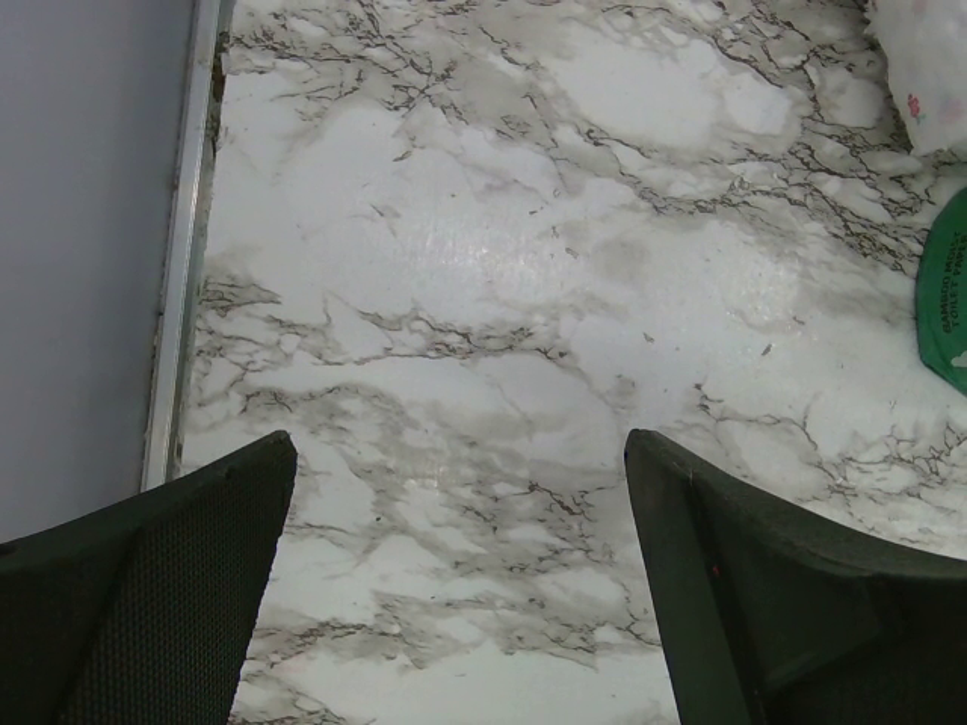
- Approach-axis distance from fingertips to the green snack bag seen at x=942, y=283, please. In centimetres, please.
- 10.8 centimetres
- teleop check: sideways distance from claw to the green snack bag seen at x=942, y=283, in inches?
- right: 8.0 inches
